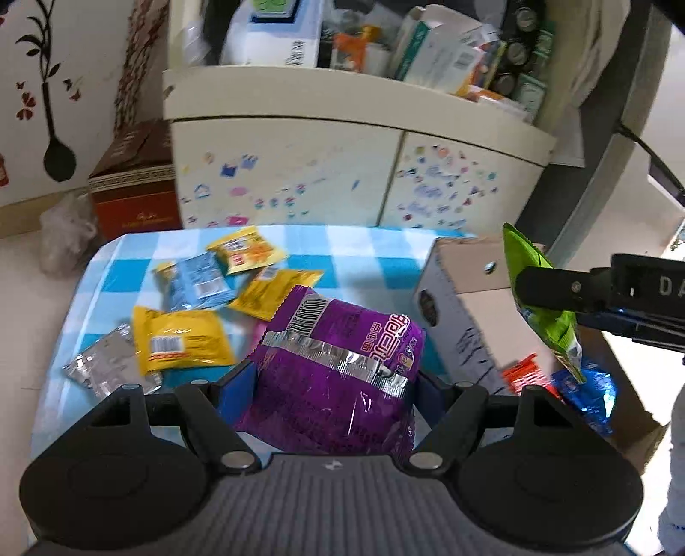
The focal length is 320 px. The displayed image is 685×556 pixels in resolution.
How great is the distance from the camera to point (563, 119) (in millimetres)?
364

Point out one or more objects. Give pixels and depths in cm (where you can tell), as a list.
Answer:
- blue packet (195, 284): 30.1 cm
- cardboard box (456, 308): 26.9 cm
- blue-and-white checked tablecloth (355, 248): 39.9 cm
- plain yellow packet (276, 293)
- orange-printed packet (246, 254): 33.8 cm
- purple snack bag (338, 364): 12.3 cm

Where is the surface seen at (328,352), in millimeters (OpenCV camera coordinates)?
(-2, 23, 126)

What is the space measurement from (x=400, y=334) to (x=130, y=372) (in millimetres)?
216

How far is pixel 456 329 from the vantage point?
270mm

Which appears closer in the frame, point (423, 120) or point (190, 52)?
point (190, 52)

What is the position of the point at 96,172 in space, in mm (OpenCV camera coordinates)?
(-435, -225, 436)

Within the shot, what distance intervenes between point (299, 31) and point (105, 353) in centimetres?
36.9

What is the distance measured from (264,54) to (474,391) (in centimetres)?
35.4

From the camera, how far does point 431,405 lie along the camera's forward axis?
4.44 inches

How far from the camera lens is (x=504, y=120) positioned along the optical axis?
0.34 meters

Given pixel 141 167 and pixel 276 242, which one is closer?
pixel 276 242

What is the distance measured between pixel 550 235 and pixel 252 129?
0.54 metres

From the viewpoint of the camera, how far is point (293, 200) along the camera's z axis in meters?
0.39

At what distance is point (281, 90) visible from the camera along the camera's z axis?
279 mm

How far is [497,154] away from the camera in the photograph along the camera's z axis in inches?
14.98

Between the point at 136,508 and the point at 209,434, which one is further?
the point at 209,434

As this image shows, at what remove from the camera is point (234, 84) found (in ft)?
0.86
